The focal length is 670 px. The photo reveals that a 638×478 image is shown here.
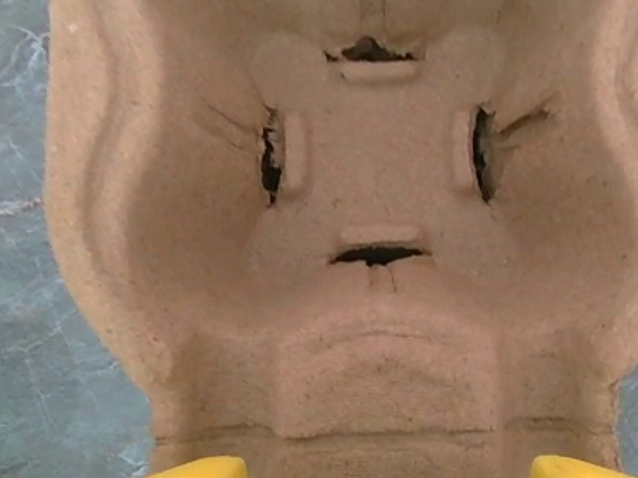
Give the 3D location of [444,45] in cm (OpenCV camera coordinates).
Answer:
(2.8, -4.2, 14.5)

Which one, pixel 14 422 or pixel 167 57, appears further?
pixel 14 422

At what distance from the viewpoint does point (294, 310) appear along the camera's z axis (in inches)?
4.61

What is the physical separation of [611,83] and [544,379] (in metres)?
0.050

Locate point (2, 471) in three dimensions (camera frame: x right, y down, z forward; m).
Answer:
(-0.091, 0.067, 0.203)

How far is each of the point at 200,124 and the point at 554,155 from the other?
0.064 metres

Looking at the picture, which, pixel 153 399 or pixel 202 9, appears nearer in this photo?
pixel 153 399

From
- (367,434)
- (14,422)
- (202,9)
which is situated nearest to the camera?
(367,434)

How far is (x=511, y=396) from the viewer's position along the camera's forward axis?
101 mm

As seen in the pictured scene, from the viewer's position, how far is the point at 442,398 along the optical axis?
0.099 metres

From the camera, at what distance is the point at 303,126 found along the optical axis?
145 millimetres

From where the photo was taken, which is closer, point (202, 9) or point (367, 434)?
point (367, 434)

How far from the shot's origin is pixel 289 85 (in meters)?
0.147

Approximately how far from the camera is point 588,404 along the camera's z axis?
9.8 centimetres

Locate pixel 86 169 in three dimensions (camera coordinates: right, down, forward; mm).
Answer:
(-36, -11, 109)

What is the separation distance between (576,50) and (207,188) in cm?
7.1

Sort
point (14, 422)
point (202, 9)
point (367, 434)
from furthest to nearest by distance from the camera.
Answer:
point (14, 422)
point (202, 9)
point (367, 434)

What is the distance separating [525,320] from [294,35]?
0.078m

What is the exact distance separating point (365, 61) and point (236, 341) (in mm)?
73

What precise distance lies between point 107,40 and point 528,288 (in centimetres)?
8.5

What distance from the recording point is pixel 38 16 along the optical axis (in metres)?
0.217

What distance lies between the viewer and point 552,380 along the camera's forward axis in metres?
0.101

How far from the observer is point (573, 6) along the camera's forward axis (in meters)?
0.116
